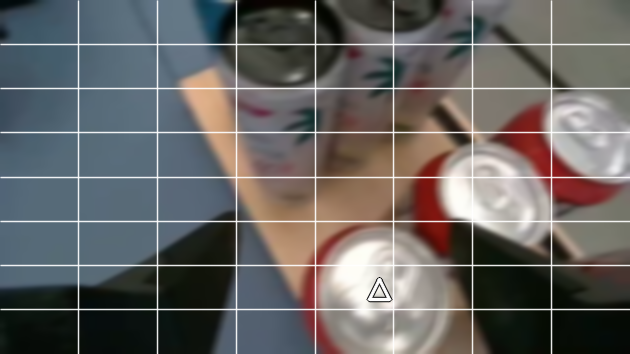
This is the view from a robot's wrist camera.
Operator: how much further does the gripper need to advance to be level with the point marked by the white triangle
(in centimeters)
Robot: ~1.2 cm
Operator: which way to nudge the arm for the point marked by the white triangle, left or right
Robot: Right
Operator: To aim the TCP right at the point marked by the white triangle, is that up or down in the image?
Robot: Down
